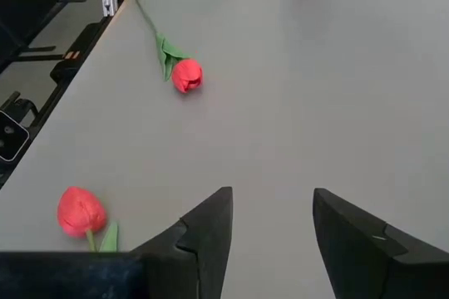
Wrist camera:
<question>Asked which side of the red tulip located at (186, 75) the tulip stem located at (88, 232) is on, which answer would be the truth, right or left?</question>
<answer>left</answer>
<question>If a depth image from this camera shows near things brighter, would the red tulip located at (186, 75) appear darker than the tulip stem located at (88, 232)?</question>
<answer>yes</answer>
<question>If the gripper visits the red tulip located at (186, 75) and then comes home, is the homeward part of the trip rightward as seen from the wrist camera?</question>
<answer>yes</answer>
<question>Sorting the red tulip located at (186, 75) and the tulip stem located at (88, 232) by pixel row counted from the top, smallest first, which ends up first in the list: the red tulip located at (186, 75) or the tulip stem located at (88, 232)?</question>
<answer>the red tulip</answer>
